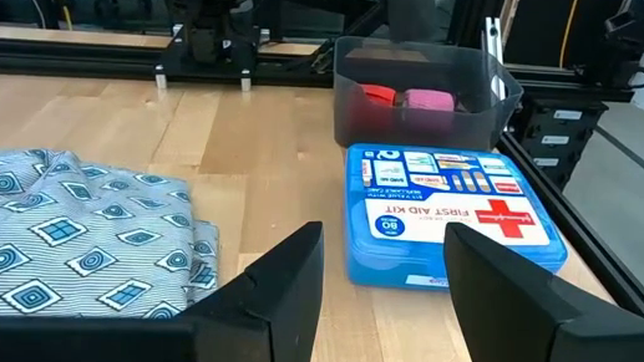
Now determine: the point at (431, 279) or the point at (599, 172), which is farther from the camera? The point at (599, 172).
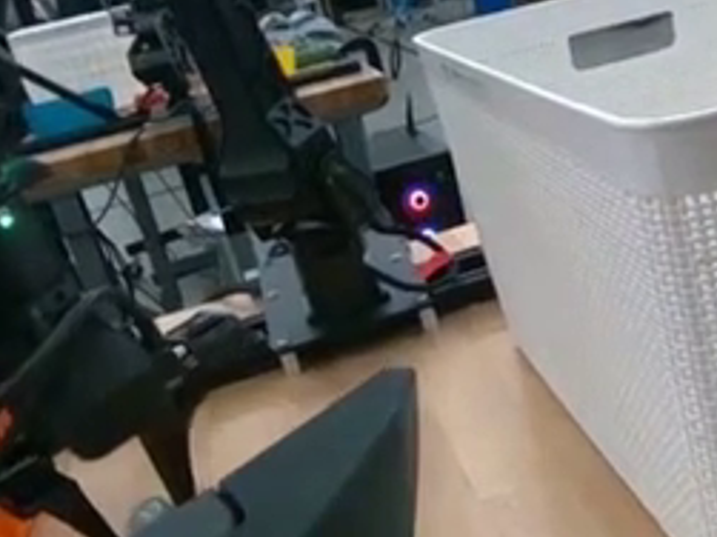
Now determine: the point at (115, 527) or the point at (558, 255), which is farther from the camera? The point at (115, 527).
